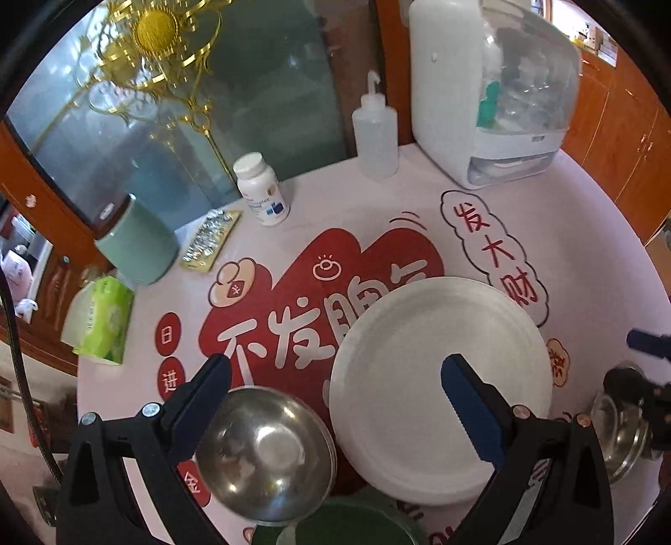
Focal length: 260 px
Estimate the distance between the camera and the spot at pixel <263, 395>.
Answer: 0.174 meters
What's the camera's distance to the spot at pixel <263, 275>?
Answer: 0.303 meters
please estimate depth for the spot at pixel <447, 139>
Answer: 0.281 meters
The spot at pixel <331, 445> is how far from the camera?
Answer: 0.154 meters
